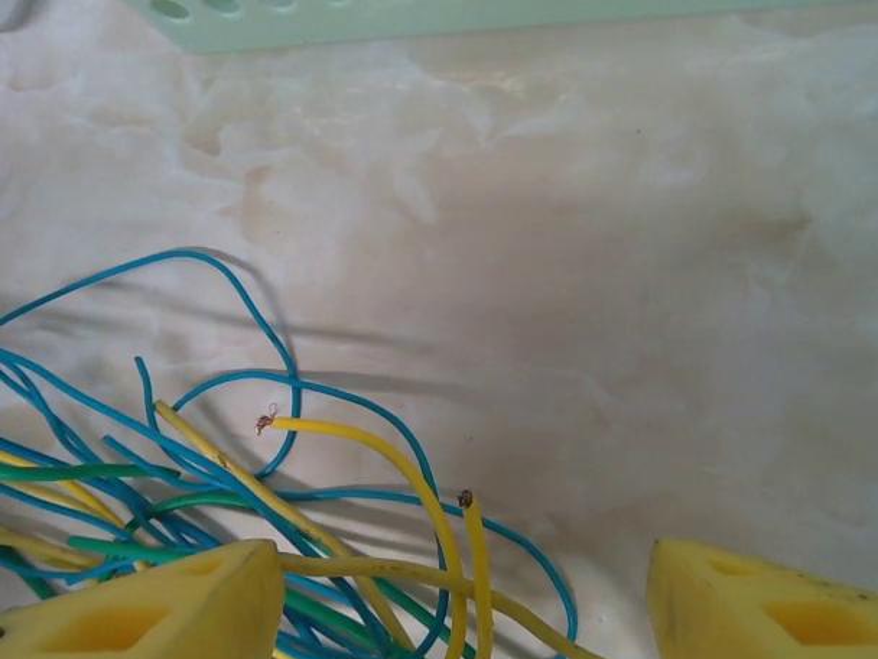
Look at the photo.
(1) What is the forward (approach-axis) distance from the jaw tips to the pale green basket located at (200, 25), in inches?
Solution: Approx. 4.0 inches.
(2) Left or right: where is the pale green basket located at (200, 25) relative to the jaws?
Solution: Left.
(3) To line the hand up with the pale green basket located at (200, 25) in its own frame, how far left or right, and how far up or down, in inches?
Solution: 2.7 inches to the left / 3.4 inches up.
